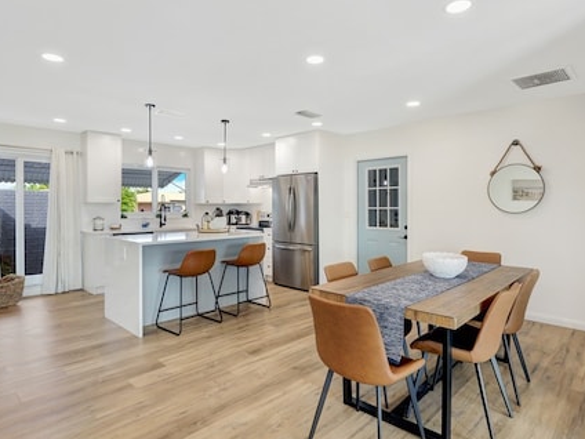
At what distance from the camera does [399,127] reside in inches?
208

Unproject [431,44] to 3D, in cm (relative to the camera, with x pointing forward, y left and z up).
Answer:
(261, -101, 127)

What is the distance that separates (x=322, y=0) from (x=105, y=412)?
2884 mm

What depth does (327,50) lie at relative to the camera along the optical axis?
8.95 feet

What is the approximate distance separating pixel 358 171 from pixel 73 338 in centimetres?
440

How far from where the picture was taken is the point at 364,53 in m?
2.77

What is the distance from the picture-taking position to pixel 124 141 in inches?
249

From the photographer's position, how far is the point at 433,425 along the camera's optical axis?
221 centimetres

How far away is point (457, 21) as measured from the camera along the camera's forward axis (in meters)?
2.27

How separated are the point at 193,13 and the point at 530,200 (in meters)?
3.91

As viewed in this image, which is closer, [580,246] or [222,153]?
[580,246]

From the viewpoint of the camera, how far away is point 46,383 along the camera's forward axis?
9.25ft

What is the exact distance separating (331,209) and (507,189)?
2462 mm

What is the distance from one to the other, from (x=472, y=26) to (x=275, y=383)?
2.86 metres

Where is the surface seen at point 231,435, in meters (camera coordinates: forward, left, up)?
(2.16, 0.36, -1.26)

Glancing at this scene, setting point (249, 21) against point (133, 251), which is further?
point (133, 251)

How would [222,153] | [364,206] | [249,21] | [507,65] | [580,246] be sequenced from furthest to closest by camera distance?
[222,153] → [364,206] → [580,246] → [507,65] → [249,21]

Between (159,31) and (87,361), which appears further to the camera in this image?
(87,361)

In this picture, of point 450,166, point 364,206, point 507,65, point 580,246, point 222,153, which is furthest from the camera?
point 222,153

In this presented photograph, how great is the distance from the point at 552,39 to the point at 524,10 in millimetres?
585

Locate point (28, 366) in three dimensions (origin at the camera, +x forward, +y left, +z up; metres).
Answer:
(3.11, 2.19, -1.22)

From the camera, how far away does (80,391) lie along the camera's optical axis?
2.69 meters

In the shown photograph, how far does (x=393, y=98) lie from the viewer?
396cm
